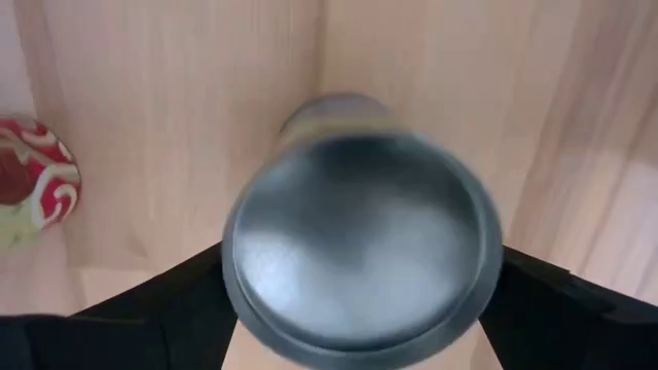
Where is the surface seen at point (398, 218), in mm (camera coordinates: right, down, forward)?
(16, 7, 75)

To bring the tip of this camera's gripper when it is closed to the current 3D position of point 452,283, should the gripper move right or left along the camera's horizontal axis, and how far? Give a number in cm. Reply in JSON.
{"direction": "right", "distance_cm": 1.9}

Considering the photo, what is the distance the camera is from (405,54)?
154 millimetres

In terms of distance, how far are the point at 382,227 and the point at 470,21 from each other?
12.3 centimetres

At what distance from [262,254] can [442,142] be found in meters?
0.12

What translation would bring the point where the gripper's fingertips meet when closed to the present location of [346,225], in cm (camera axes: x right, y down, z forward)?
(-0.6, -1.0, -3.3)

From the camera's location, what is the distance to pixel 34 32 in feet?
0.49

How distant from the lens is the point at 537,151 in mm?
169

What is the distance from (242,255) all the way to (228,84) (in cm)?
10.7

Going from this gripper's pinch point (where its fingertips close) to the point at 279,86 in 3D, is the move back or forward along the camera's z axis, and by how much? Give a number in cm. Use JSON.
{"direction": "forward", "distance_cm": 4.9}

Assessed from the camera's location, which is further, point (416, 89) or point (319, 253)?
point (416, 89)

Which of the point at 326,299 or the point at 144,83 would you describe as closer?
the point at 326,299

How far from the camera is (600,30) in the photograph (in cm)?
15.0

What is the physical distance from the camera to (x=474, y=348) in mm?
213

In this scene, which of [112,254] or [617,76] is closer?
[617,76]

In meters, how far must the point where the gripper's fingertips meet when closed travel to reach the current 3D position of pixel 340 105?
0.07

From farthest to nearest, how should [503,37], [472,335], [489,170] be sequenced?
[472,335] > [489,170] > [503,37]

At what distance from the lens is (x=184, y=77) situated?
0.515 feet

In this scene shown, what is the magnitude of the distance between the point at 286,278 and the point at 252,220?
1.6cm

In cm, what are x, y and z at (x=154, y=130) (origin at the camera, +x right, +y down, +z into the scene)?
(-8.6, -2.9, 16.5)

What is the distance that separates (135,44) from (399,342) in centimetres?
16.5

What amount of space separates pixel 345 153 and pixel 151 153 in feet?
0.44

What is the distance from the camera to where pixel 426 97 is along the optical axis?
0.526ft

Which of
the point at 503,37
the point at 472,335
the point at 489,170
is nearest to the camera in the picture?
the point at 503,37

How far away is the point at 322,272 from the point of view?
7.8 centimetres

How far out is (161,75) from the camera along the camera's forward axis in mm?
156

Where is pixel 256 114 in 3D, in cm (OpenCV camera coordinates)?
(-3.5, -3.6, 16.3)
